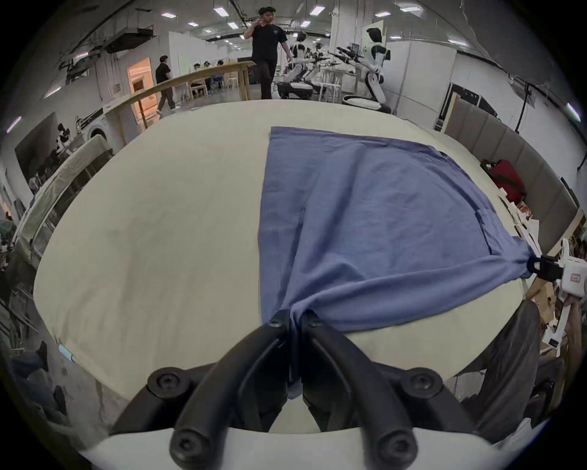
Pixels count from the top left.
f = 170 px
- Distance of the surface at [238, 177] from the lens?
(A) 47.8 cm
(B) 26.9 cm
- B
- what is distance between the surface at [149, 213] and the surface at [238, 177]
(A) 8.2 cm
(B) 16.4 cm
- B
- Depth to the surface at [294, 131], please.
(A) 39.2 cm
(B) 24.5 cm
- A
